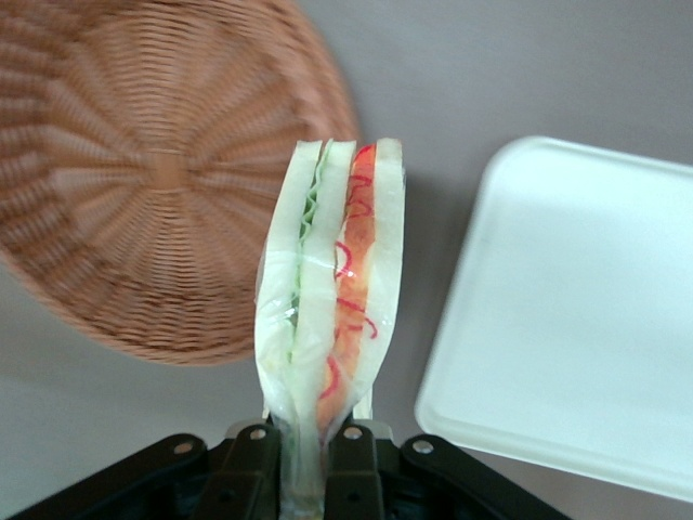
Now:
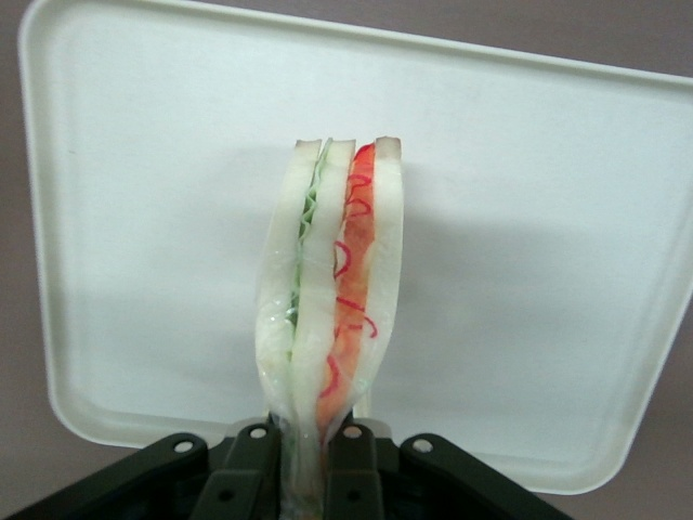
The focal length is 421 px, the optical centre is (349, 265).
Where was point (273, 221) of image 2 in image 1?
moved
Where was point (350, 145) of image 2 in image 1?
moved
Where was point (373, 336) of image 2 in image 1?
moved
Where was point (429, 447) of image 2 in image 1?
on the gripper
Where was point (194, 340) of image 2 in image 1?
[530, 376]
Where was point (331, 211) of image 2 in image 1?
moved
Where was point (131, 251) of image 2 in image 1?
[505, 310]
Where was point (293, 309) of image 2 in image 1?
moved
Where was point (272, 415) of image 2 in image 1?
on the gripper
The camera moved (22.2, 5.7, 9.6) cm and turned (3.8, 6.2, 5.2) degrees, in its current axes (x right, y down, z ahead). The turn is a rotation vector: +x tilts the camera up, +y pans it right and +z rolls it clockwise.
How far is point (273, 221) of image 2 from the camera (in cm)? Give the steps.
In image 1: it moved, so can't triangulate
Depth: about 14.1 cm
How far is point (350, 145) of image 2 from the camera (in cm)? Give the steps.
In image 1: it moved, so can't triangulate
Depth: about 16.4 cm
